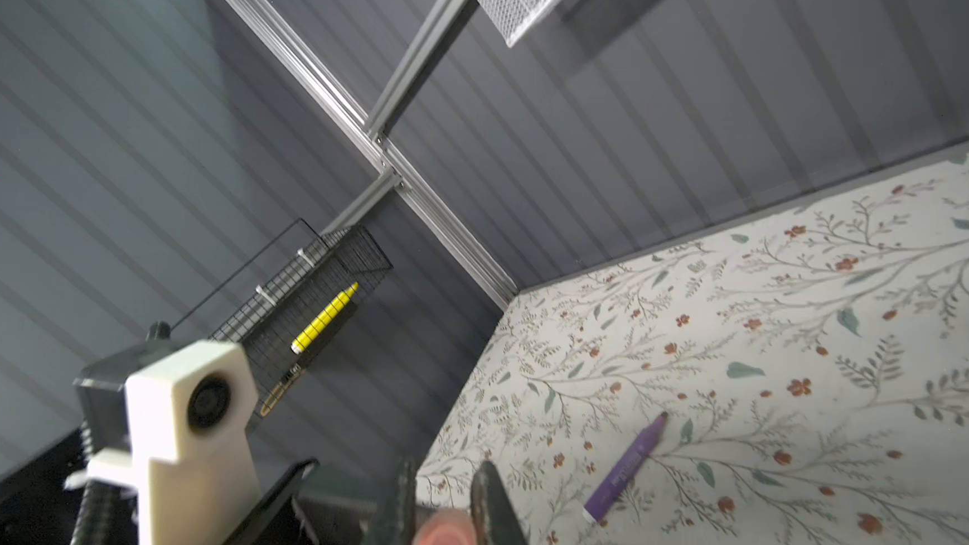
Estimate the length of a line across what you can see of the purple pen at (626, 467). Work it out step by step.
Physical size ≈ 12.1 cm
Edge pixels: (588, 519), (667, 414)
Size in pixels = √((667 − 588)² + (519 − 414)²) = 131 px
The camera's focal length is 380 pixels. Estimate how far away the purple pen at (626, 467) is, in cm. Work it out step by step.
Distance from the camera = focal length × physical size / size in pixels = 380 × 12.1 / 131 = 35.1 cm
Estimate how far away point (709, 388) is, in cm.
36.1
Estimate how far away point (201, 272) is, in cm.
59.2
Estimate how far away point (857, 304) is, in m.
0.317
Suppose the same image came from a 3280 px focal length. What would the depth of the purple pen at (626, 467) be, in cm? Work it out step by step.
Distance from the camera = focal length × physical size / size in pixels = 3280 × 12.1 / 131 = 303.0 cm
